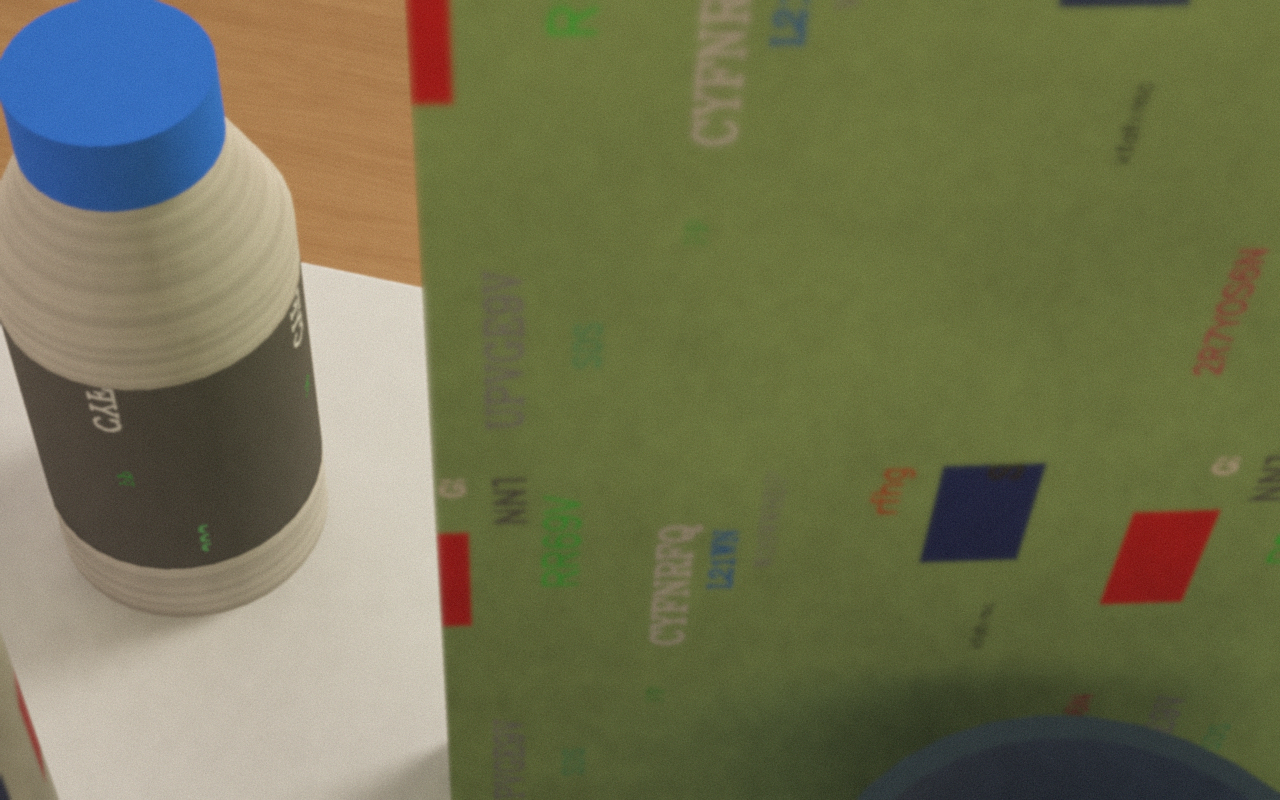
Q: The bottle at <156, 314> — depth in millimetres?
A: 319 millimeters
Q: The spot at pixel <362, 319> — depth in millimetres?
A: 419 millimeters
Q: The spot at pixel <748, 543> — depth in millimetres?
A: 238 millimeters
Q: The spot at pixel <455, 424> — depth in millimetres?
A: 218 millimeters
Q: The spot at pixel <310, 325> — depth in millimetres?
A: 418 millimeters
